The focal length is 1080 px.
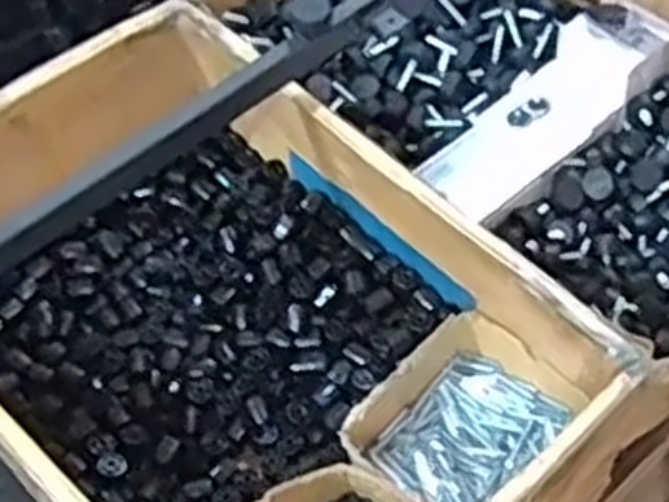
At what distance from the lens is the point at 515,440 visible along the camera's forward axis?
0.820 meters

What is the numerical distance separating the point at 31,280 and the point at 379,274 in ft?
1.001

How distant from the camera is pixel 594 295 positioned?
0.869 m

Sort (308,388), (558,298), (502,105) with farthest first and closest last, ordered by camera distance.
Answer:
1. (502,105)
2. (308,388)
3. (558,298)

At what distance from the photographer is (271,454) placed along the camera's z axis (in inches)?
33.68

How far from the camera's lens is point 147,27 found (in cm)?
95.5

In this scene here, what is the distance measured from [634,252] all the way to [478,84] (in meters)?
0.234

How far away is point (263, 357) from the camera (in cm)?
89.3

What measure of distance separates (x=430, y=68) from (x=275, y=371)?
1.127 feet

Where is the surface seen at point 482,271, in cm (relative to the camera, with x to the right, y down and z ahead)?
(11.2, 1.5, 80.7)

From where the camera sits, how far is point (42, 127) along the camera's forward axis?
0.914 m

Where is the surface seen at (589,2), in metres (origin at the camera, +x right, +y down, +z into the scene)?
(0.239, -0.232, 1.014)

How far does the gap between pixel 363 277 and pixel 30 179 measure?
285 millimetres

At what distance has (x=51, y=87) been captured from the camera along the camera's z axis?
915 millimetres

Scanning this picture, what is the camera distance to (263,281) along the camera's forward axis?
3.014ft

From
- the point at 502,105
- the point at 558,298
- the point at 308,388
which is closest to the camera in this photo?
the point at 558,298

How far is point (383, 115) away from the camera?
102.2 cm

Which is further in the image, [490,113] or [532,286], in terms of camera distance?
[490,113]

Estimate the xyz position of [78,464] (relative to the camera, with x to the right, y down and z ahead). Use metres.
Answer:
(-0.196, 0.164, 0.831)

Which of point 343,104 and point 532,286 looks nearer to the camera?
point 532,286

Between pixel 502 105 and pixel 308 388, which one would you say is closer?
pixel 308 388

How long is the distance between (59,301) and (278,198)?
206mm

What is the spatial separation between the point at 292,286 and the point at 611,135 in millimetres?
315
